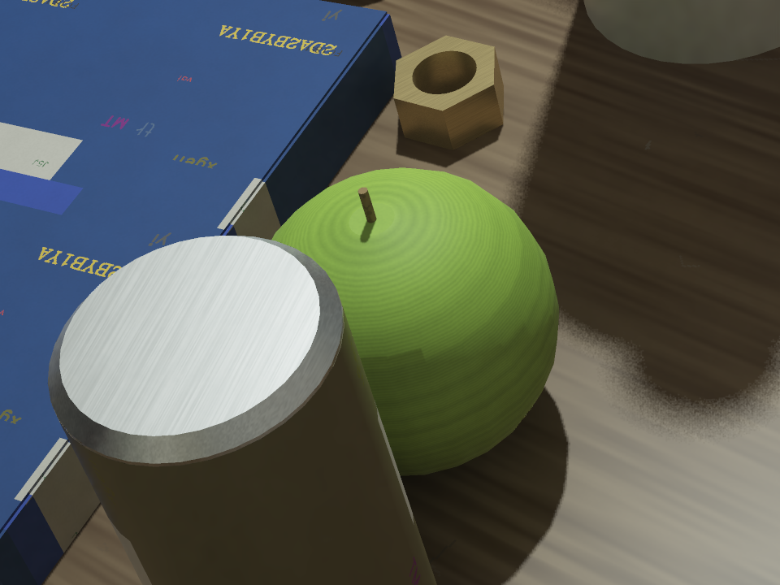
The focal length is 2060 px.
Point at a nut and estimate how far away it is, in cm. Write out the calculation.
Position in the image: (449, 93)
Edges: (395, 106), (501, 80)
Size in pixels = sqrt((501 - 395)^2 + (106 - 80)^2) = 109 px
Actual size: about 3.4 cm
Depth = focal length * actual size / size in pixels = 2060 * 3.4 / 109 = 64.3 cm
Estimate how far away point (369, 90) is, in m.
0.661
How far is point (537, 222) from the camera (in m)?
0.618
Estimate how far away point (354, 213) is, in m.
0.524
